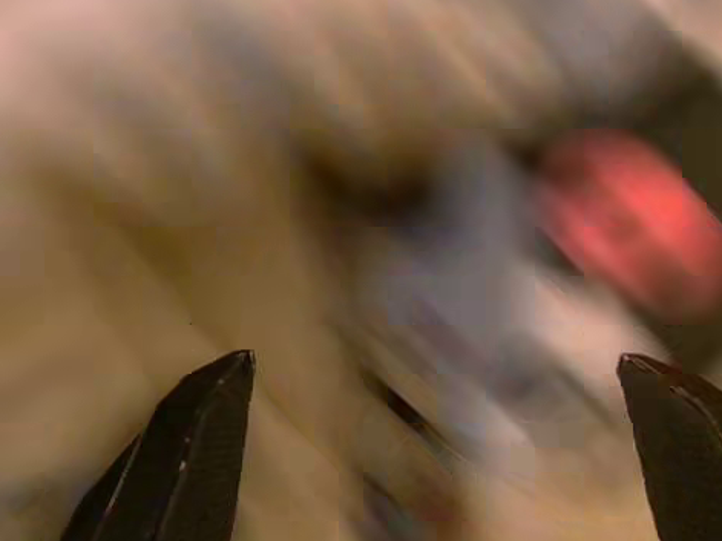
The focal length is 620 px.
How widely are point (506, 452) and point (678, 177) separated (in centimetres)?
8.2

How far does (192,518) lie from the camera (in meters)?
0.077

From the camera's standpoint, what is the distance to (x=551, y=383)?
0.143m

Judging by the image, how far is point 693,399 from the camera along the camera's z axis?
0.282 ft

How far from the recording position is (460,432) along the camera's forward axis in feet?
0.479

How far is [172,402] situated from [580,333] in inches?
3.81

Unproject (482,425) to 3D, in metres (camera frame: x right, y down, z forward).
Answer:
(0.028, 0.036, 0.145)

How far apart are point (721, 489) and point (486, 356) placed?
0.076 meters

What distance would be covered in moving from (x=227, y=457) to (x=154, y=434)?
0.013m

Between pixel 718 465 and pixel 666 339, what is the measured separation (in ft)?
0.227

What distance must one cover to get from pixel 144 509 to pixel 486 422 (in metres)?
0.092

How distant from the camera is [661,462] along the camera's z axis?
3.64 inches

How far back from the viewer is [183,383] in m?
0.092

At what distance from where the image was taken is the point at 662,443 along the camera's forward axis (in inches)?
3.63

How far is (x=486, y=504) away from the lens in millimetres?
141

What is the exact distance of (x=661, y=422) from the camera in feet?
0.306

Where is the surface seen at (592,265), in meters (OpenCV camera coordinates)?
(0.056, -0.001, 0.151)

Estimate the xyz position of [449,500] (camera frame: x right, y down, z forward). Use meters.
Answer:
(0.021, 0.054, 0.144)
